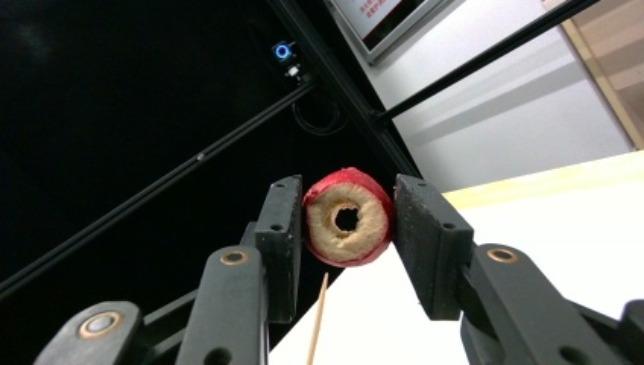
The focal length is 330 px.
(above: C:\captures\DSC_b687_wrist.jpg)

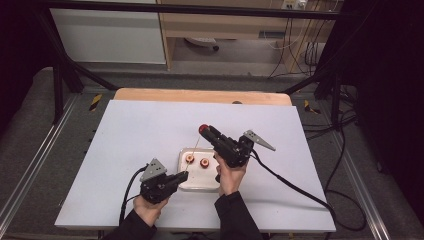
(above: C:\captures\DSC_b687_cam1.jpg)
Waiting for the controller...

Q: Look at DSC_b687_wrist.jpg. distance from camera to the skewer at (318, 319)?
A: ~48.2 centimeters
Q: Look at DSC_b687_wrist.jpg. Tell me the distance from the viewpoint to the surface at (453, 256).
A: ~7.0 centimeters
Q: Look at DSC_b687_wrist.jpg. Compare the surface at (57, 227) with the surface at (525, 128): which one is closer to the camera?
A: The surface at (57, 227)
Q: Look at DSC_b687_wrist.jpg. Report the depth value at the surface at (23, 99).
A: ~104.3 centimeters
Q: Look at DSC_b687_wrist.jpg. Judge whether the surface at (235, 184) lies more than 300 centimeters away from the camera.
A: No
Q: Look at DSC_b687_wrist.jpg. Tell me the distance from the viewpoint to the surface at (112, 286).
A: ~106.3 centimeters
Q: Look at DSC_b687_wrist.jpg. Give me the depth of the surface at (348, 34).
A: ~177.1 centimeters
